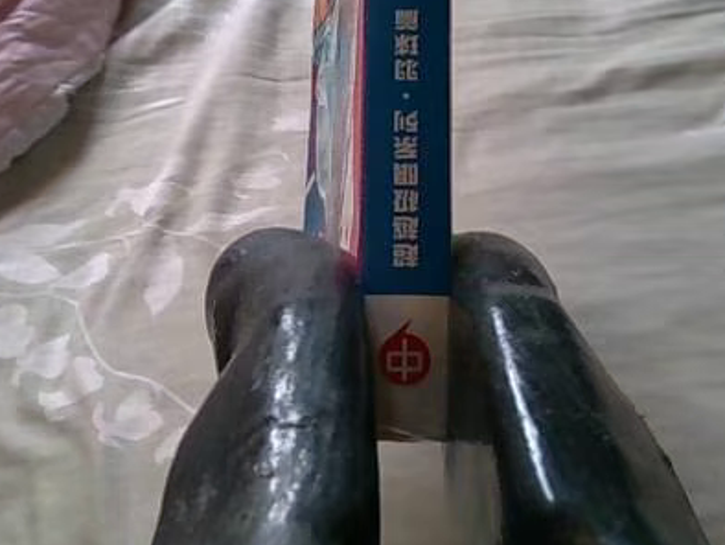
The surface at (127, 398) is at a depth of 26 cm.
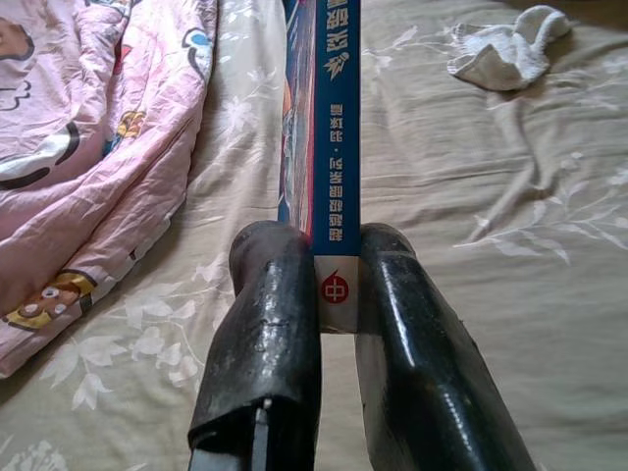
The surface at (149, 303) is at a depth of 38 cm.
